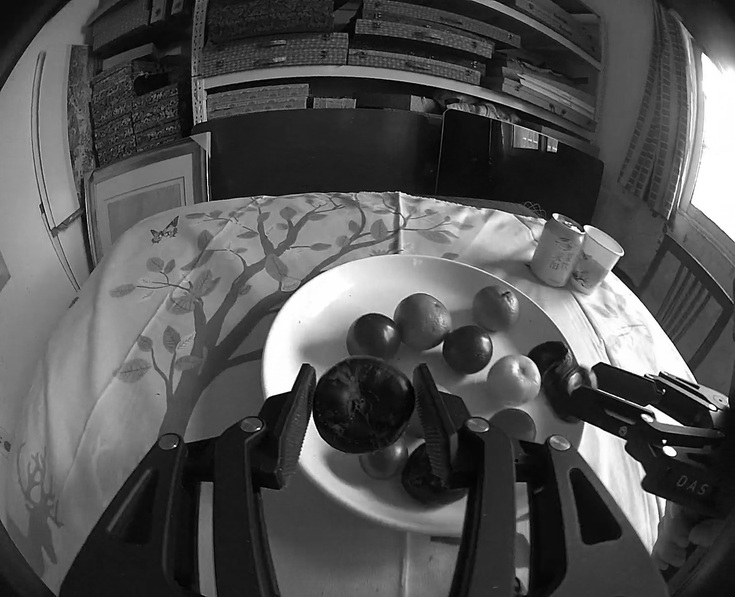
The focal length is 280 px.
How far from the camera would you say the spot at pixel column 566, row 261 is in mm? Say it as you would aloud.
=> Three hundred three millimetres
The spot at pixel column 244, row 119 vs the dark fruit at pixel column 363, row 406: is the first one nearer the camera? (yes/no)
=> No
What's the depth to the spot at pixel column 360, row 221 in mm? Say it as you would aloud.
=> Four hundred two millimetres
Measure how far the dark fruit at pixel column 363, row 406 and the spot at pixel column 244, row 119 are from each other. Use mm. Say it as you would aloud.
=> One thousand eighty-one millimetres
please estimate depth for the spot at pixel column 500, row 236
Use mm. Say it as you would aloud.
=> Four hundred twenty-two millimetres
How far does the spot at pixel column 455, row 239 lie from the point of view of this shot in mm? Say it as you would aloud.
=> Three hundred ninety-four millimetres
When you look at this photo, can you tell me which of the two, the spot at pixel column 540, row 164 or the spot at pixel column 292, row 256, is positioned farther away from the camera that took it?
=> The spot at pixel column 540, row 164
